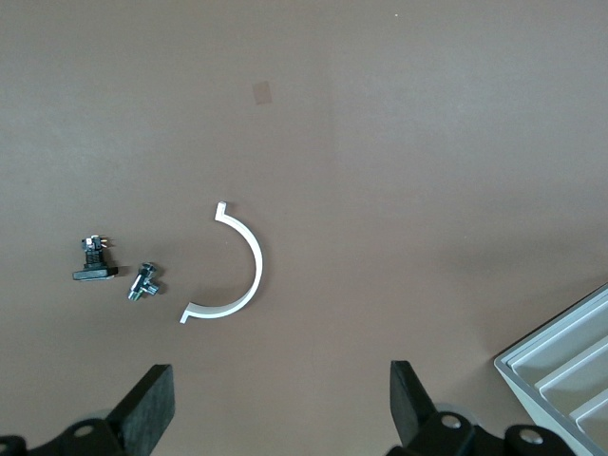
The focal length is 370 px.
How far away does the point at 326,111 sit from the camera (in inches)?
20.90

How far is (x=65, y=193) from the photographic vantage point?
1.771 ft

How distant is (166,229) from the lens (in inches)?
21.81

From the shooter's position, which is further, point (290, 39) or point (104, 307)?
point (104, 307)

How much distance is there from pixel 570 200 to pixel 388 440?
0.492 metres

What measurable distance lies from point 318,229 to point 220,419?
36.0cm

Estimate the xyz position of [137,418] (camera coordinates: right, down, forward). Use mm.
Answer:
(-55, 60, 118)

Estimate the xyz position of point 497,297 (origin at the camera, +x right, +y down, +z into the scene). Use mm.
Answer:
(307, 106, 590)

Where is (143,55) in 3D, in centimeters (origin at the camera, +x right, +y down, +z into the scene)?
(-22.8, -24.7, 51.0)

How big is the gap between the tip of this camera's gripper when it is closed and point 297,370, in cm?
46.8

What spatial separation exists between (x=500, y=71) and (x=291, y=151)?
324 mm

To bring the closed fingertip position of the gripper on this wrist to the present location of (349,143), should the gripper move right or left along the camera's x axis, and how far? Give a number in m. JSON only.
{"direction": "right", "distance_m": 0.072}

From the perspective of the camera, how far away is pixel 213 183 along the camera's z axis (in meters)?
0.544

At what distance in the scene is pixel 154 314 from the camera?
22.71 inches

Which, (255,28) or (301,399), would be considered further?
(301,399)

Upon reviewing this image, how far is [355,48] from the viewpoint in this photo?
1.697 feet

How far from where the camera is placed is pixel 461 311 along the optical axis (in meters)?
0.592

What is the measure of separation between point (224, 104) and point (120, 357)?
43.0cm

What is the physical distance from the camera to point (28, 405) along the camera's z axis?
0.597 metres

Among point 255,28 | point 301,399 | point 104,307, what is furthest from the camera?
point 301,399

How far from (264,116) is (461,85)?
11.36 inches

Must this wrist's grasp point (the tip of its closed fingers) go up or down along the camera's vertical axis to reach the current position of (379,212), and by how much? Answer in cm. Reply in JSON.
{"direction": "up", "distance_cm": 9.2}

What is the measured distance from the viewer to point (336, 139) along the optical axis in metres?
0.538

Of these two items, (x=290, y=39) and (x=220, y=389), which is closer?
(x=290, y=39)

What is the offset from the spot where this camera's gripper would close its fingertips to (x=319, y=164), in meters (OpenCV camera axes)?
(0.029, -0.162, 0.380)

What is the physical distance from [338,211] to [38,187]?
1.461 ft

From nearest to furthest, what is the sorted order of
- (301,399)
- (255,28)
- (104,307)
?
(255,28)
(104,307)
(301,399)
